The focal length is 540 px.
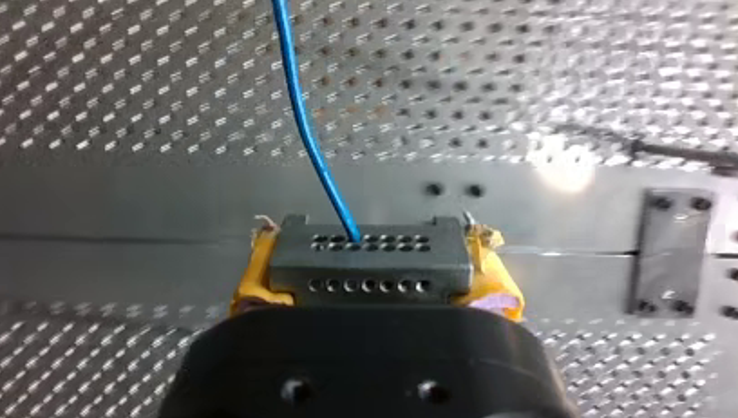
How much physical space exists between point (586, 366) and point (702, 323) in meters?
0.10

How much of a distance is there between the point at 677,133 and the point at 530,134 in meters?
0.11

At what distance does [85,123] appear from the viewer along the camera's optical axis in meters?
0.41

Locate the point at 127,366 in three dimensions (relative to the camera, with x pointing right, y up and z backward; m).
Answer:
(-0.200, -0.131, -0.452)

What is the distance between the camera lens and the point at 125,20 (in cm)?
39.9

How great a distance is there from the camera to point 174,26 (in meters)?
0.40

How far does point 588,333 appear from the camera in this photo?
448 mm

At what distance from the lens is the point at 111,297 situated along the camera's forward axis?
44.1 cm

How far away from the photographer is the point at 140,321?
0.45 meters

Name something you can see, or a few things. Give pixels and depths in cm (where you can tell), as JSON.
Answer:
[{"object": "perforated table", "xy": [123, 85], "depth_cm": 40.9}, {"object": "dark grey connector", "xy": [368, 259]}, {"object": "blue cable", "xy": [301, 111]}]

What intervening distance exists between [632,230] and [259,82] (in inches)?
12.27

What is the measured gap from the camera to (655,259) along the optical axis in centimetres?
43.2

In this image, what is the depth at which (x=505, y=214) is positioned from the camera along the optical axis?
430mm

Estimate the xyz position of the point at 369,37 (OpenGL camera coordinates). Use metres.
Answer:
(0.001, 0.125, -0.401)

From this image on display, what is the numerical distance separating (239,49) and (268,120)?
0.05 m
